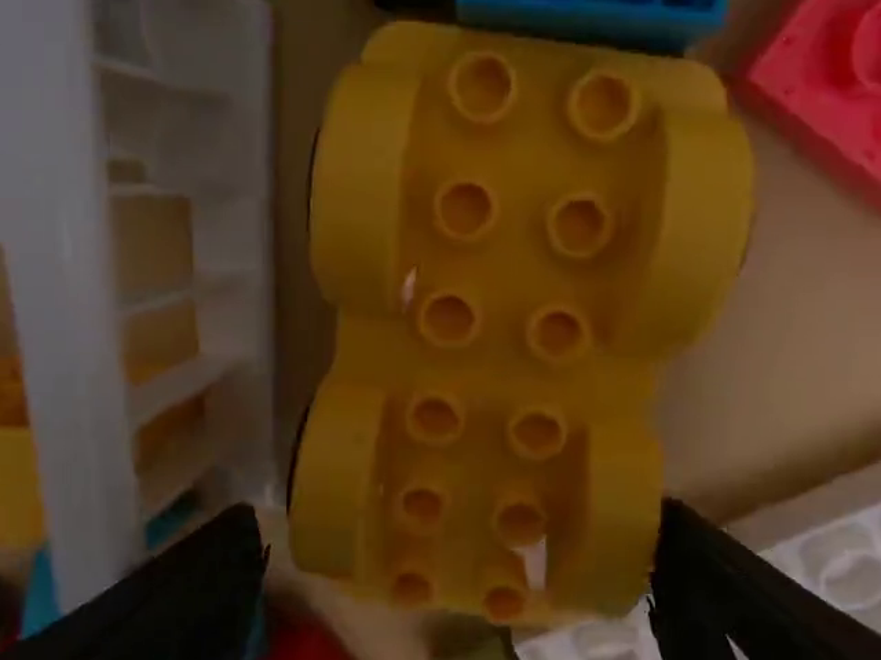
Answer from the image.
How far ahead of your fingertips is the blue block at [655, 26], counting only the way the gripper faces? Answer: 0.4 inches.
how should u move the fingers to reach the yellow block at [533, 205] (side, height, depth) Answer: Right: 0.4 inches; up: 2.3 inches; back: 0.1 inches.
How should I move — left/right, up/down — so the gripper aims at the blue block at [655, 26]? Answer: Right: 1.0 inches; up: 3.1 inches.
